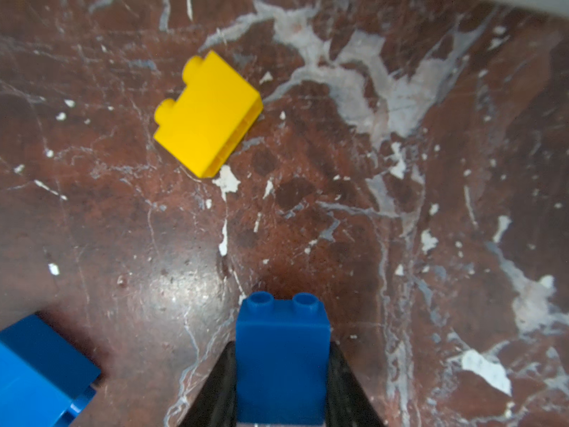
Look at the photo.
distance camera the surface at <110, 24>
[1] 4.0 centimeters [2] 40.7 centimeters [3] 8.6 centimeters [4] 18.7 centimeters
3

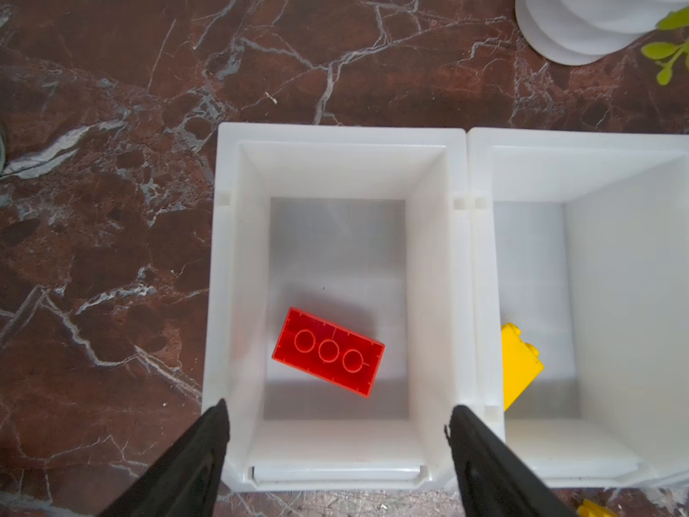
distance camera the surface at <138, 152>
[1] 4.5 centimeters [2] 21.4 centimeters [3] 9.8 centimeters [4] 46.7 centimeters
2

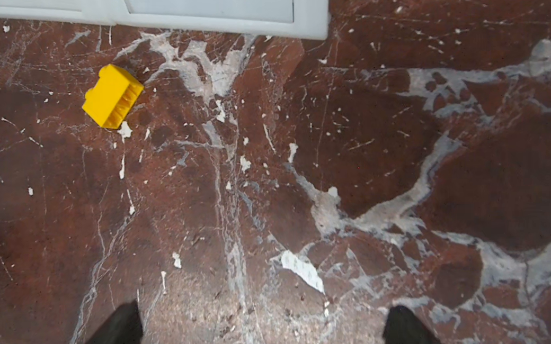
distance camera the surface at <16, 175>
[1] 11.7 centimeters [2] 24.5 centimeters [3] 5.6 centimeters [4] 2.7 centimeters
2

